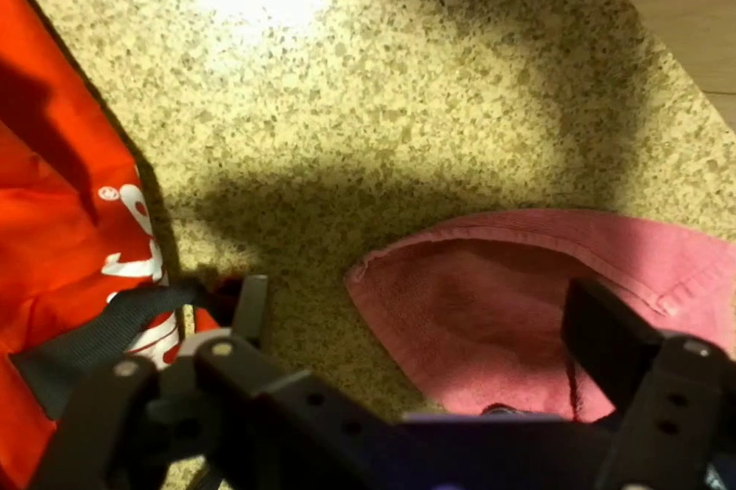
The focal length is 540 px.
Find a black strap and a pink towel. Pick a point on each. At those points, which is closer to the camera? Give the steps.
Black strap: pixel (54, 364), depth ≈ 22.7 cm
Pink towel: pixel (458, 293), depth ≈ 35.4 cm
Depths: 22.7 < 35.4
Closer: black strap
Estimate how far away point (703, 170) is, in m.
0.348
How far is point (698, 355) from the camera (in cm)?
11.3
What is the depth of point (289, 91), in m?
0.313
